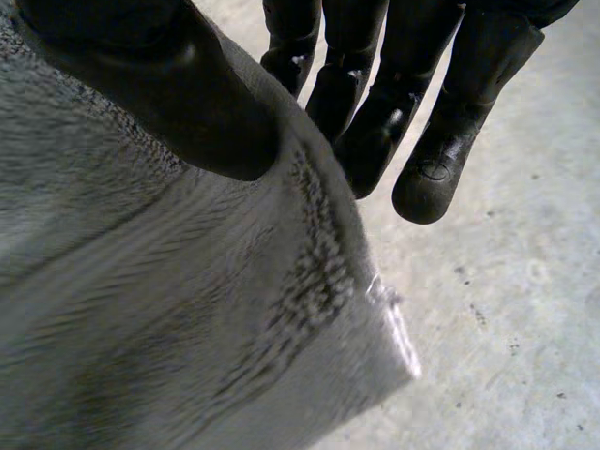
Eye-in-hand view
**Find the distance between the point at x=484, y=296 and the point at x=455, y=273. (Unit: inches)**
2.3

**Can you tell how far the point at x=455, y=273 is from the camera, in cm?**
64.7

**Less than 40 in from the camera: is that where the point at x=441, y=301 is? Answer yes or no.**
Yes

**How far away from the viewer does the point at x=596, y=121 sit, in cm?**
78.9

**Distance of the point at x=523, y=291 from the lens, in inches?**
25.2

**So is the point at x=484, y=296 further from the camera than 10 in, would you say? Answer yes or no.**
Yes

